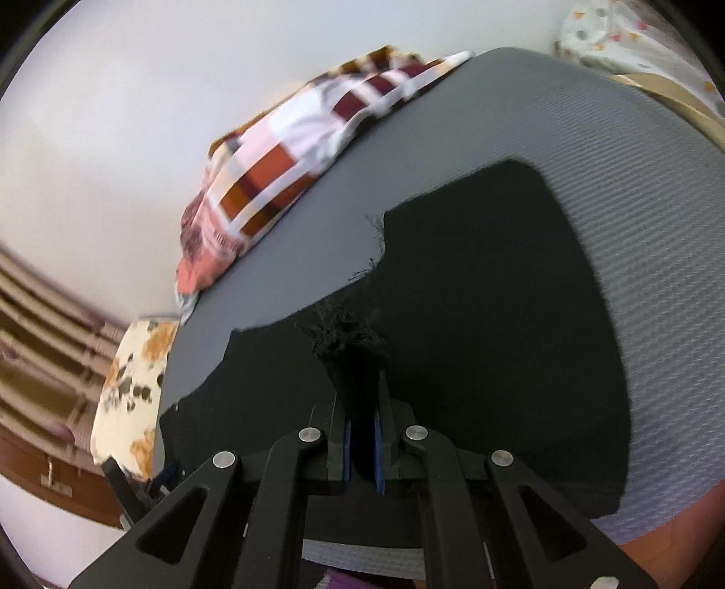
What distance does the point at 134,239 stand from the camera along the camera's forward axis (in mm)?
672

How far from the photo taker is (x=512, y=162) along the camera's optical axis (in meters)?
0.18

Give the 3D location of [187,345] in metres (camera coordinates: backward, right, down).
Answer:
(-0.627, -0.436, 0.101)

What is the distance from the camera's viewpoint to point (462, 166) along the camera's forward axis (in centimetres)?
21.8

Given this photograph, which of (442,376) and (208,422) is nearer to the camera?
(442,376)

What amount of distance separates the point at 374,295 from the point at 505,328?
0.11 m

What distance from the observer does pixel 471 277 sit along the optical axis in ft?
0.55

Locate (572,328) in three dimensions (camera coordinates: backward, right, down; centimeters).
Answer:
(-11.0, 10.9, 1.1)

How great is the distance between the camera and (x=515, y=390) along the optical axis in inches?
4.73

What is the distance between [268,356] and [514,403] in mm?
236

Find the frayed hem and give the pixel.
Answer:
[351,335]

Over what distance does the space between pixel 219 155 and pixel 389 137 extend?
1.198 feet

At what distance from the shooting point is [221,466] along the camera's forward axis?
0.202ft

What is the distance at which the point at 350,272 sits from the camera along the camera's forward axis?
10.33 inches

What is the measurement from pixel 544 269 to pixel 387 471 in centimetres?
13.7

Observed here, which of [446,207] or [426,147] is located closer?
[446,207]

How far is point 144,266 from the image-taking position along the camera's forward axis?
76.0 centimetres

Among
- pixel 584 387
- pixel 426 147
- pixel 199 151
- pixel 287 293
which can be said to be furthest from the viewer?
pixel 199 151
